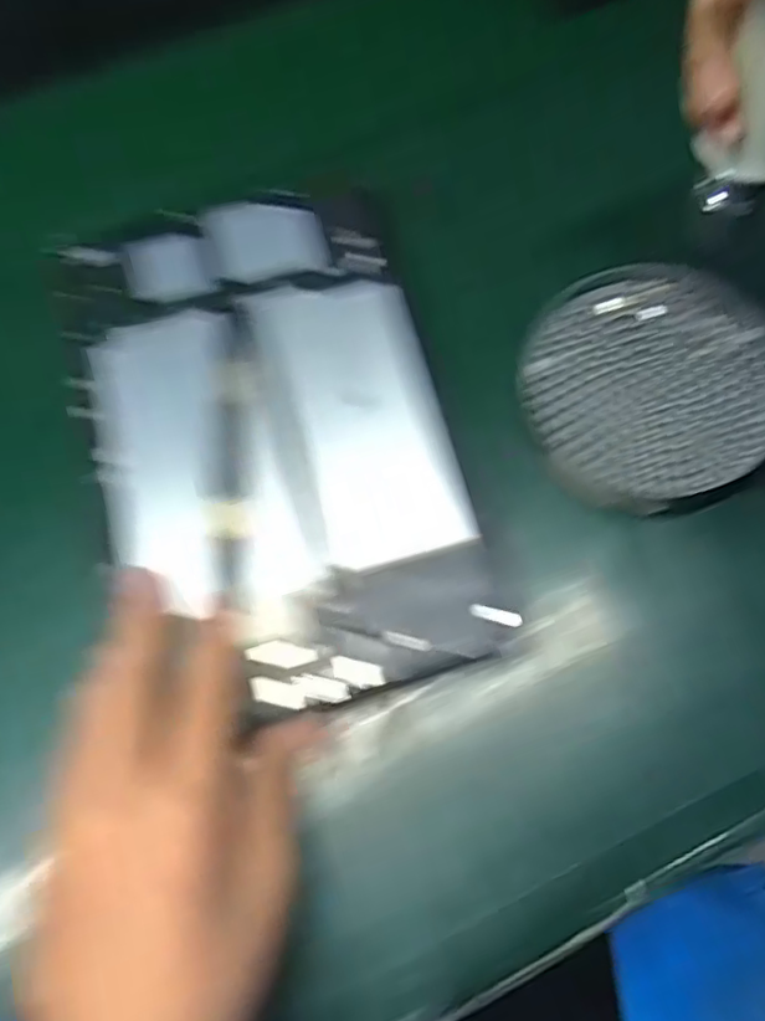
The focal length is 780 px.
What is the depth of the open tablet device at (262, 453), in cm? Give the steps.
Edges: (178, 215), (353, 702)
Actual span ≈ 22.2 cm
Span in pixels = √((353 − 178)² + (702 − 215)²) = 517 px
Depth = focal length × actual span / span in pixels = 780 × 22.2 / 517 = 33.5 cm
